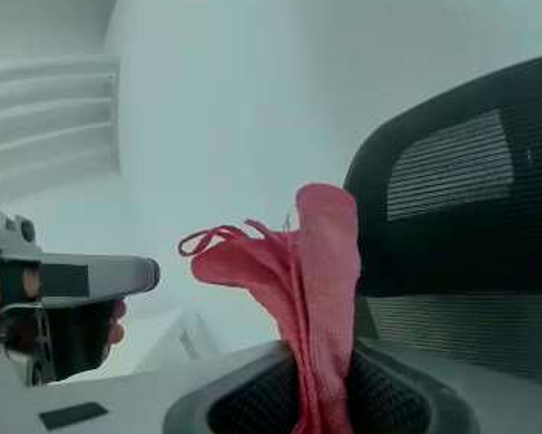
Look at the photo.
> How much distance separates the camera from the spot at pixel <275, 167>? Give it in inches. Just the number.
17.5
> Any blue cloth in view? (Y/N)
N
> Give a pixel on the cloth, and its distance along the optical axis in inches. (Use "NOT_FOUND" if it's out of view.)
<308, 343>, 3.4 inches
